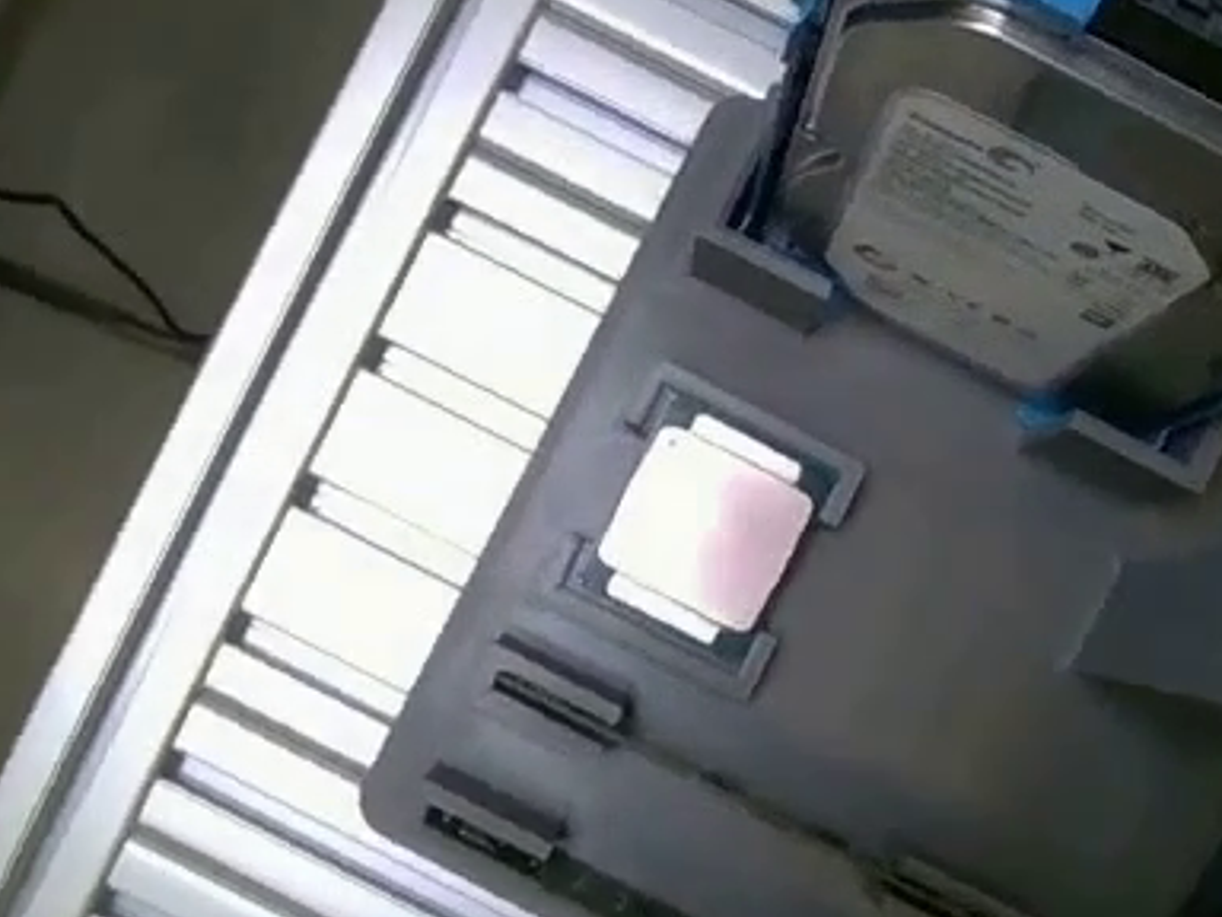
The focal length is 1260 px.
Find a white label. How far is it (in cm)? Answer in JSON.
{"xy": [975, 240], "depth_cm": 23.3}
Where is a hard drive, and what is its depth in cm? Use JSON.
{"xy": [1150, 208], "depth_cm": 19.1}
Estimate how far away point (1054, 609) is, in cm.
31.1
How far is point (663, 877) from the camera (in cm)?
31.5
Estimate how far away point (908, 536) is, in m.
0.31
